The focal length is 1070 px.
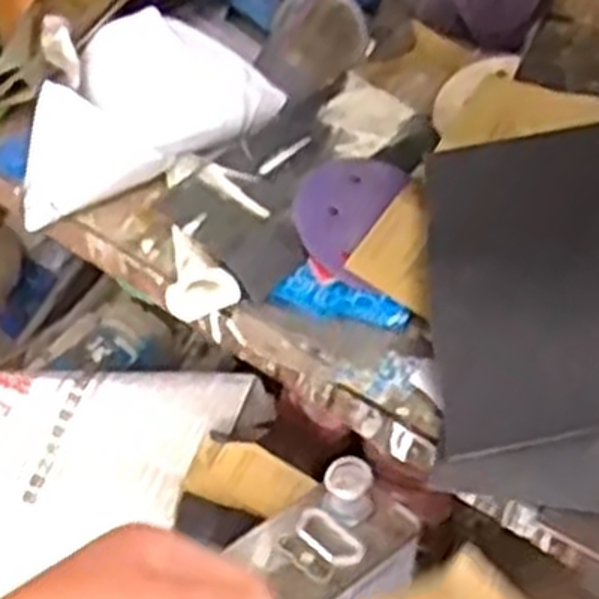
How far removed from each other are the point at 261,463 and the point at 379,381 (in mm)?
447

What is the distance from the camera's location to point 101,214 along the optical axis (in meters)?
0.812

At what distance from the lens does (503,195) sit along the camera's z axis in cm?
71.3

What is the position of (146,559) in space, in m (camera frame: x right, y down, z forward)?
(-0.067, 0.113, 0.462)

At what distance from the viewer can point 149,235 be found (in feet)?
2.603

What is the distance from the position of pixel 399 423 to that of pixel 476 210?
150 mm

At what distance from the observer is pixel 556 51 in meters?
0.844

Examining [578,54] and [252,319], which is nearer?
[252,319]

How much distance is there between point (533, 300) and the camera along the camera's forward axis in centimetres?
67.0

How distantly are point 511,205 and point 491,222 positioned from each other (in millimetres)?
17

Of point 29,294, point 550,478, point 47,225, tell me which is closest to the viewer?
point 550,478

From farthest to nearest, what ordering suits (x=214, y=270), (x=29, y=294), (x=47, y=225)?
(x=29, y=294) → (x=47, y=225) → (x=214, y=270)

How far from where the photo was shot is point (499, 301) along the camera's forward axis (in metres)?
0.676

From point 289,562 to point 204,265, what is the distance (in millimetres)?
359

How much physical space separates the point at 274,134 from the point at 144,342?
453mm

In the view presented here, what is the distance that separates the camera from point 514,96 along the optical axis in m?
0.836

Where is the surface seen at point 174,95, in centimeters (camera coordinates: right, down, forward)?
(-8.9, -14.5, 79.6)

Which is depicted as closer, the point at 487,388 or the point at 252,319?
the point at 487,388

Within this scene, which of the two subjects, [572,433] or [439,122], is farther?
[439,122]

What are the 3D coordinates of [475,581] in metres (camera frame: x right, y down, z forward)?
(0.100, 0.161, 0.596)

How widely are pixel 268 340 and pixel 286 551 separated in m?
0.323

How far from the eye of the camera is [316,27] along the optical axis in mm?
912

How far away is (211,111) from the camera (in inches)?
31.70
